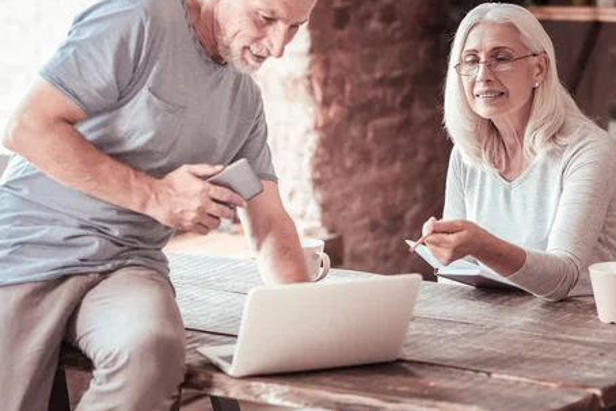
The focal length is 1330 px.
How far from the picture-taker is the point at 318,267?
2839 mm

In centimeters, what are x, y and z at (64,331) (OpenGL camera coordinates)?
(-44, -23, -243)

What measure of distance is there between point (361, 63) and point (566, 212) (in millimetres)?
2107

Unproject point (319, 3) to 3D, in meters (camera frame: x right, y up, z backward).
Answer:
(0.04, 0.71, -4.68)

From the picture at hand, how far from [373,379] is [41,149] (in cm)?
72

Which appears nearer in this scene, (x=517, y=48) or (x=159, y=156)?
(x=159, y=156)

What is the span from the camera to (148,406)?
2.26 meters

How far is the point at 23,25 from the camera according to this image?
4.26 meters

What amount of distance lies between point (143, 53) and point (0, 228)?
0.43 meters

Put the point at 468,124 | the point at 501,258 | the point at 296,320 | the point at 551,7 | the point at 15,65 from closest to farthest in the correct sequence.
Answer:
the point at 296,320
the point at 501,258
the point at 468,124
the point at 15,65
the point at 551,7

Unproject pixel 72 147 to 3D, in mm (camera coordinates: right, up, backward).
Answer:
(-421, 104, -2380)

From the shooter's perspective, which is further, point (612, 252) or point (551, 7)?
point (551, 7)

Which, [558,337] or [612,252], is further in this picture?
[612,252]

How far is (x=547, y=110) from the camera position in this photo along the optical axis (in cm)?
305

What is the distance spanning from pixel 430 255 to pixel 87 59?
0.82 metres

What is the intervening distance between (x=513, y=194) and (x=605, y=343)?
71 centimetres

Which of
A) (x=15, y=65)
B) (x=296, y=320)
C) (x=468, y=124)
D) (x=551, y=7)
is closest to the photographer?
(x=296, y=320)

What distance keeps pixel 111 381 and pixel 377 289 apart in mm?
478

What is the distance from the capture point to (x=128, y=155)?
2518 millimetres

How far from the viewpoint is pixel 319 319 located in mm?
2221

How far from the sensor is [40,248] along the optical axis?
97.6 inches

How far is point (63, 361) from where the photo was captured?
2.45 m

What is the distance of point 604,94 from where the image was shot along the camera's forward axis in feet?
17.3
